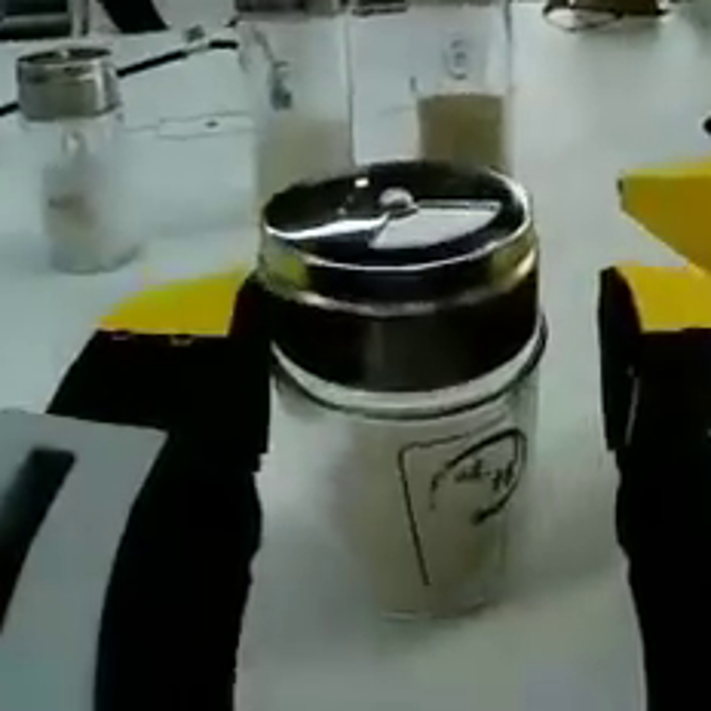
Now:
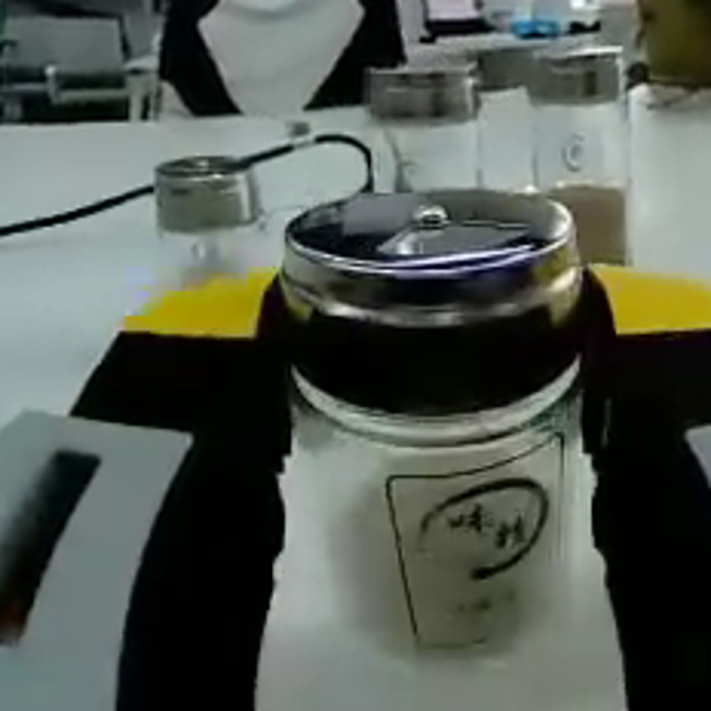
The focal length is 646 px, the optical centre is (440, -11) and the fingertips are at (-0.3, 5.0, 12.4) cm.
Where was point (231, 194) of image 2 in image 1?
[88, 81]
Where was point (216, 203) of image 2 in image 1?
[74, 91]
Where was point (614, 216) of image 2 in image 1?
[494, 124]
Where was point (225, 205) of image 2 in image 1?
[83, 93]
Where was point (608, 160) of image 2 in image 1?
[491, 68]
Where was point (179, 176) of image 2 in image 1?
[40, 64]
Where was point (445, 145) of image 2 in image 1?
[318, 44]
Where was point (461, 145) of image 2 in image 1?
[332, 44]
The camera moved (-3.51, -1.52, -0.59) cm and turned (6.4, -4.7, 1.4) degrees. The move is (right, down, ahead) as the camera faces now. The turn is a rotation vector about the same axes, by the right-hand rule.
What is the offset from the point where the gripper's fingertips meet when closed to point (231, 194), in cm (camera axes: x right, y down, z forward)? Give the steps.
Match in image 1: (88, 81)
Lens distortion: too large to triangulate
Depth ≈ 23.5 cm
Right of the camera ≈ -8.2 cm
Down from the camera ≈ 8.0 cm
From the fingertips = (right, down, depth) − fingertips = (-8.2, 8.0, 23.5) − (-0.3, 5.0, 12.4) = (-7.9, 3.0, 11.1) cm
Between the fingers? no
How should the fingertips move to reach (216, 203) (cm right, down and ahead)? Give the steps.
Match in image 1: (74, 91)
Lens distortion: too large to triangulate
Depth ≈ 23.0 cm
Right of the camera ≈ -8.7 cm
Down from the camera ≈ 8.3 cm
From the fingertips = (right, down, depth) − fingertips = (-8.7, 8.3, 23.0) − (-0.3, 5.0, 12.4) = (-8.4, 3.3, 10.6) cm
Between the fingers? no
